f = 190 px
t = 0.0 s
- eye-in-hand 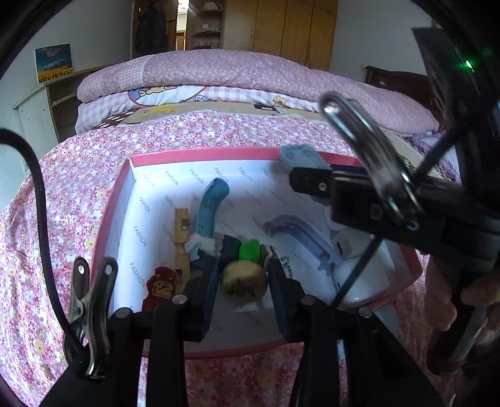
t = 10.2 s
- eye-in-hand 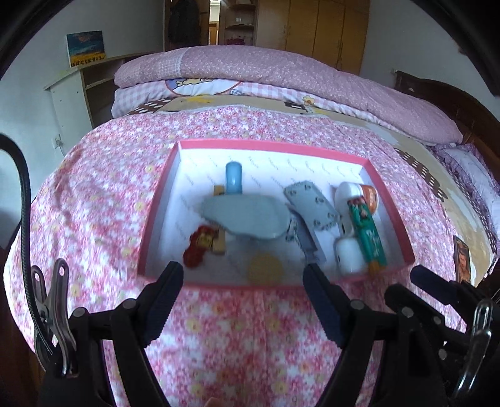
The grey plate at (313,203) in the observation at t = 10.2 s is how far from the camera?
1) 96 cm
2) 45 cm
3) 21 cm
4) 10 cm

3

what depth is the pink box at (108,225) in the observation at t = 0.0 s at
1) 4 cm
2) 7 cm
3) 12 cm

3

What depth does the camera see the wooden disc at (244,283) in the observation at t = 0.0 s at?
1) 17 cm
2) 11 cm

2

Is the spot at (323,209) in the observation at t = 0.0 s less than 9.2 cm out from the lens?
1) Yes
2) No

2

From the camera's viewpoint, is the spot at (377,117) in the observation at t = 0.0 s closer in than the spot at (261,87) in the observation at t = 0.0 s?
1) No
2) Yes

1

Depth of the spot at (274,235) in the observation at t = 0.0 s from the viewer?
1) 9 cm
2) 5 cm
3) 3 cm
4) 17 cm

4

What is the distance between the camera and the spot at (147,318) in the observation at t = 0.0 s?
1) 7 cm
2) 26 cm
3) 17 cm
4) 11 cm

1

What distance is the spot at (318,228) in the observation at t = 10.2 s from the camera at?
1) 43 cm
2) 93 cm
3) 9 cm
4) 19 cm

4

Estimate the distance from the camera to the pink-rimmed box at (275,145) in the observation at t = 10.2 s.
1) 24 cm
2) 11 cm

1

